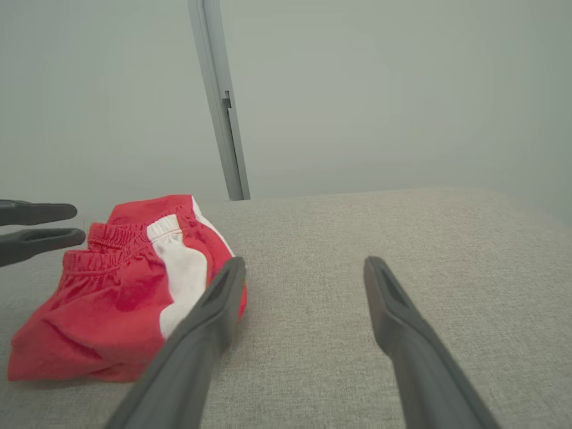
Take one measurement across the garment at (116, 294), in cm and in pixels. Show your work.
Physical size ~ 17.1 cm
Endpoints: (52, 378), (192, 198)
Size in pixels = sqrt((192 - 52)**2 + (378 - 198)**2) = 228 px
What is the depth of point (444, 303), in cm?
23.6
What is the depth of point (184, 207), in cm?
27.5
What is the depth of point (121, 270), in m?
0.195
